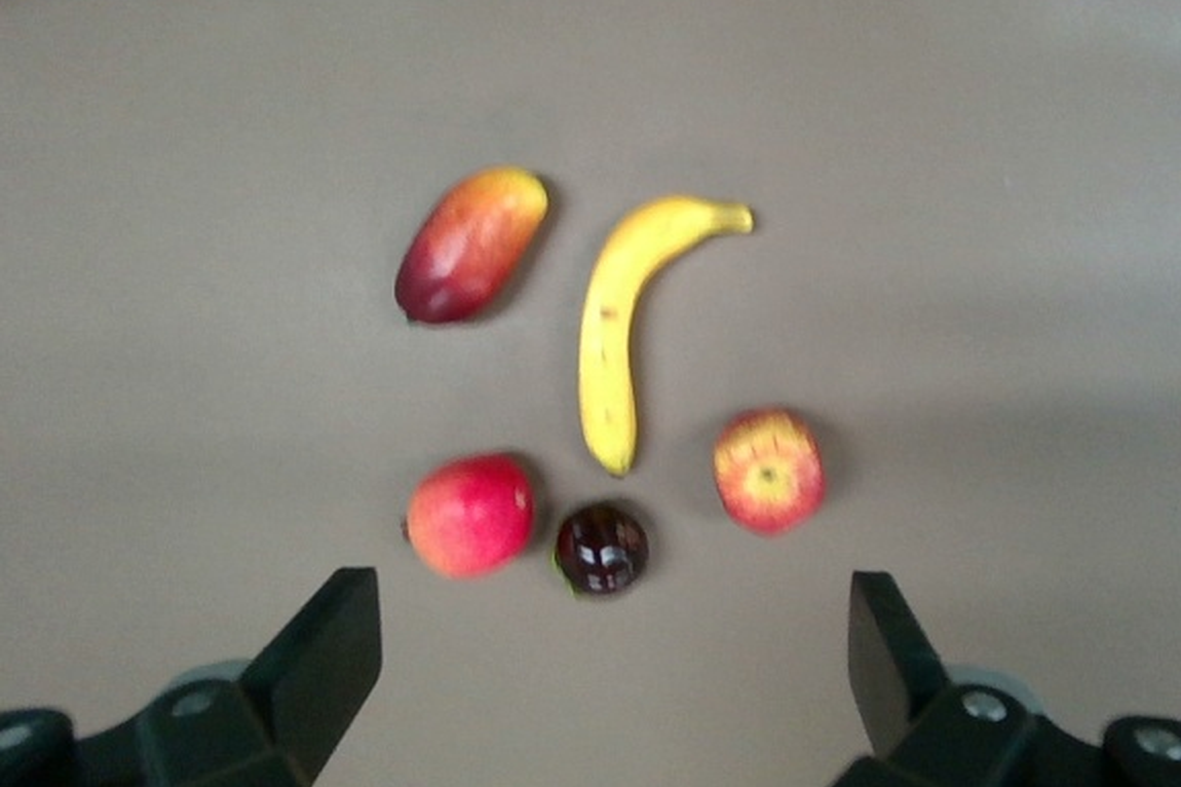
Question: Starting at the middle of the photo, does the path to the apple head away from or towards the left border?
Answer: away from

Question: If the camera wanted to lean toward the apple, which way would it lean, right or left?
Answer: right

